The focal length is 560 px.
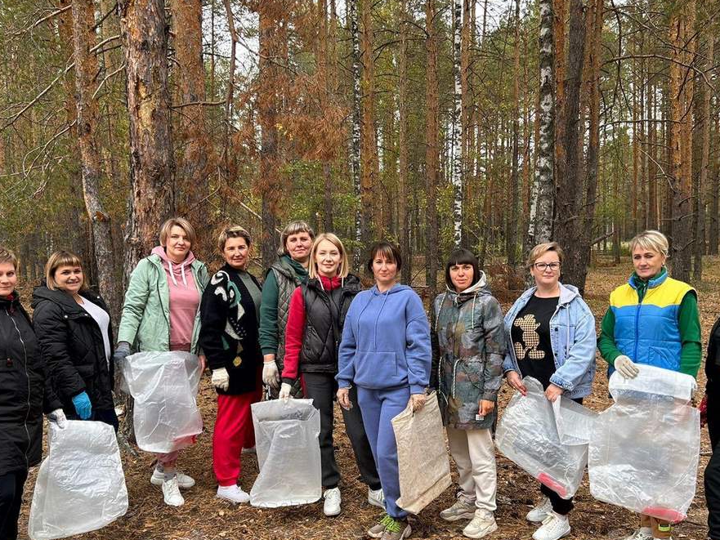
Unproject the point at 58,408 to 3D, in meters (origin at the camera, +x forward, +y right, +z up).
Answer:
(3.27, -1.73, -0.80)

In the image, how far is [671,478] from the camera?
2.87 meters

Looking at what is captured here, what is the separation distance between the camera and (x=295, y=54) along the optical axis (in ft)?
29.1

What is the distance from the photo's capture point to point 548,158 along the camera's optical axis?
7.01 m

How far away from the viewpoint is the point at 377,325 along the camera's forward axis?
3.32 m

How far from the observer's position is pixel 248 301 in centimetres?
391

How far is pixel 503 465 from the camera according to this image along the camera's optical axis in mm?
4585

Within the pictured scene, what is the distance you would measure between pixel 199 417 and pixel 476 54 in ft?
51.8

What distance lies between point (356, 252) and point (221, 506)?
10.5m

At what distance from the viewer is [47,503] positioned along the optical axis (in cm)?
313

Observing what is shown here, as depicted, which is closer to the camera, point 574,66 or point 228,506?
point 228,506

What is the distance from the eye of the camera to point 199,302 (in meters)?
4.07

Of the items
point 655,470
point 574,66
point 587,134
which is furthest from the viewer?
point 587,134

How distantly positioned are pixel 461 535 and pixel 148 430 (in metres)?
2.17

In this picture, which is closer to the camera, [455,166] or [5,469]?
[5,469]

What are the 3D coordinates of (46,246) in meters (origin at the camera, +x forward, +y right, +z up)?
(18.03, -9.70, 0.70)

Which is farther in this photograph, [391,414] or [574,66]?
[574,66]

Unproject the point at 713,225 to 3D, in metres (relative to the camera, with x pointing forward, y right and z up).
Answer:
(24.08, 15.70, 1.99)

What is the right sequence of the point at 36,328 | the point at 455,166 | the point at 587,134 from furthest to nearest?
the point at 455,166 > the point at 587,134 > the point at 36,328

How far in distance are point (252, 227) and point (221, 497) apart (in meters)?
6.62

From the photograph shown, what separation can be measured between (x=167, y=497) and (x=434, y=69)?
11.5m

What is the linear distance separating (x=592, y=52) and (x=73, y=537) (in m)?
9.60

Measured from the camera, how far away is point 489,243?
14.7 m
